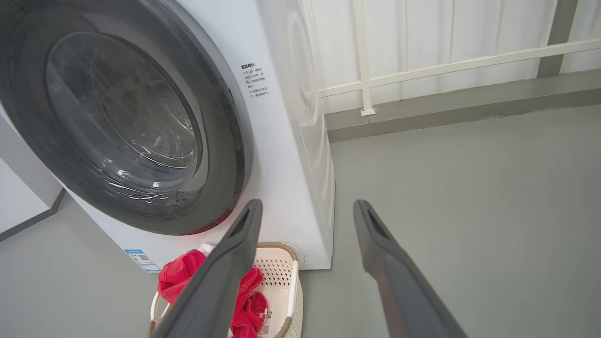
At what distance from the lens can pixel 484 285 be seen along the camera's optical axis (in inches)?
17.87

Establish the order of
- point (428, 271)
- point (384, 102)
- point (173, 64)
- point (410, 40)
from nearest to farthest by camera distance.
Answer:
point (173, 64), point (428, 271), point (410, 40), point (384, 102)

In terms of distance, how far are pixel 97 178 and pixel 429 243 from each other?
2.518ft

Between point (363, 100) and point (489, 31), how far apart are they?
609mm

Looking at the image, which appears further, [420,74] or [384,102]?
[384,102]

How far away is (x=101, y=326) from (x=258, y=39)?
32.39 inches

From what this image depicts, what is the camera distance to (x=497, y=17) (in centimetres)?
94.3

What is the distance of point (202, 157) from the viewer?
0.390 meters

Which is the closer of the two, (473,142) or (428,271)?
(428,271)

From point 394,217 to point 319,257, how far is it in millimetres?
272

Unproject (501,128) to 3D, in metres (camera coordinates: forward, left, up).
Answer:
(0.898, -0.809, 0.161)

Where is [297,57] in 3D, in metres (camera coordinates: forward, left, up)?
(0.458, 0.003, 0.222)

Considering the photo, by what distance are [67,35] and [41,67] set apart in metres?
0.103

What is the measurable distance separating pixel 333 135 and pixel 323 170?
53.9 cm

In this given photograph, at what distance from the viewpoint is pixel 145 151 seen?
0.491 m

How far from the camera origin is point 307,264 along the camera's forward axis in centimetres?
55.3

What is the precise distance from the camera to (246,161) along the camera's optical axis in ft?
1.215

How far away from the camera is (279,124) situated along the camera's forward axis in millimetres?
363

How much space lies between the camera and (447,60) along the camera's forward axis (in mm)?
1072

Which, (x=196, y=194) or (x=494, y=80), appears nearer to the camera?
(x=196, y=194)

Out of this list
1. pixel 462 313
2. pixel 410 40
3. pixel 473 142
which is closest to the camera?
pixel 462 313

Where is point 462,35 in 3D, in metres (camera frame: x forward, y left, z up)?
(1.009, -0.738, 0.601)

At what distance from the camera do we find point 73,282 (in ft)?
2.508
